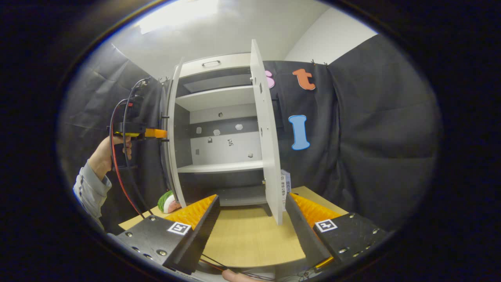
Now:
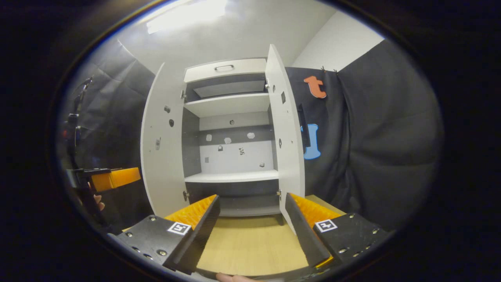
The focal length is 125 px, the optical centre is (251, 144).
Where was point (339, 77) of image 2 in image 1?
[329, 70]
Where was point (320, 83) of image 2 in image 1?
[309, 75]
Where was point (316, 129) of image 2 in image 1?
[305, 120]
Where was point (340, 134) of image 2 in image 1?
[329, 126]
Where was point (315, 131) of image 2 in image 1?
[304, 122]
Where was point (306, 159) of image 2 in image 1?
[292, 150]
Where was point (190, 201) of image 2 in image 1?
[183, 191]
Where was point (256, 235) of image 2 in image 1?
[244, 224]
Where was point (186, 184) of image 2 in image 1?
[178, 174]
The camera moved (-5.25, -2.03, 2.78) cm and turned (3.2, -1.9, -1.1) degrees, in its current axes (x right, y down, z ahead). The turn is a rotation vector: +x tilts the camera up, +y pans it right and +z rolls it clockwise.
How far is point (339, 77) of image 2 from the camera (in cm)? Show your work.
In image 1: (329, 70)
Lens distortion: too large to triangulate
Depth: about 82.9 cm
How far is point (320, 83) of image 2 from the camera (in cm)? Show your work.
In image 1: (309, 75)
Lens distortion: too large to triangulate
Depth: about 89.7 cm
